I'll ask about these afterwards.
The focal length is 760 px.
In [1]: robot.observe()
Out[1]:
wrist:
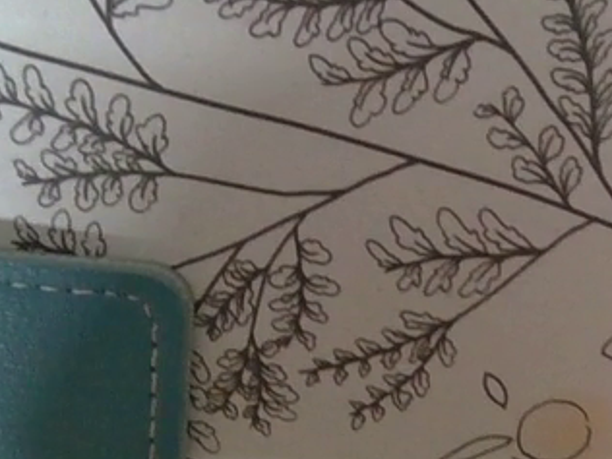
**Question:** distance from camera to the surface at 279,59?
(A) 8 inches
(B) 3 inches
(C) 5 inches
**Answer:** B

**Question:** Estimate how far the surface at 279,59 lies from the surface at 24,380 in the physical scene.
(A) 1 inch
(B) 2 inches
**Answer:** B

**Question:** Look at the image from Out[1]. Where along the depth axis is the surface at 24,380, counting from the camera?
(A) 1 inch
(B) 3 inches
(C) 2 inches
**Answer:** B

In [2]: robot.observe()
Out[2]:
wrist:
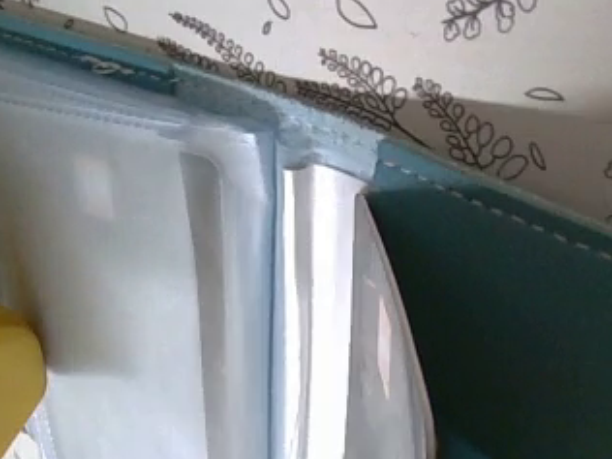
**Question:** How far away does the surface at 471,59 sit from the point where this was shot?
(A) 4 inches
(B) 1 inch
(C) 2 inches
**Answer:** A

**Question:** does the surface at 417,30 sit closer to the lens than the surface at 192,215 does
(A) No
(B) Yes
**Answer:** B

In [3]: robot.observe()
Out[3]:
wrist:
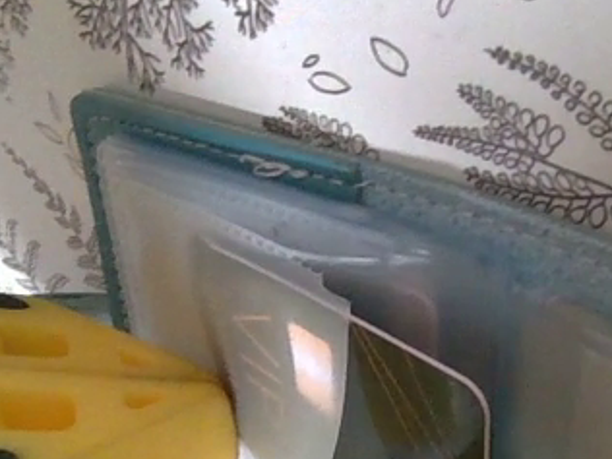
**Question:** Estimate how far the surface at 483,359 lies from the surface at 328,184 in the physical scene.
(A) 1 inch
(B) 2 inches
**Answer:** A

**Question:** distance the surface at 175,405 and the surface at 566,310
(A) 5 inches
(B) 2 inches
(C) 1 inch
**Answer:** B

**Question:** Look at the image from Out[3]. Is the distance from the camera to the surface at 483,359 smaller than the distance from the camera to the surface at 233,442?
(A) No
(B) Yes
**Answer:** B

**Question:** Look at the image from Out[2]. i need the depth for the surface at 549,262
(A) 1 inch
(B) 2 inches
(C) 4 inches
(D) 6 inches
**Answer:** C

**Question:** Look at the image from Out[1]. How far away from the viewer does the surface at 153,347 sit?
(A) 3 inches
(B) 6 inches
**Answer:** A

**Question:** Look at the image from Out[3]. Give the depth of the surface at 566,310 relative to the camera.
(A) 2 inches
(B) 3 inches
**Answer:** B

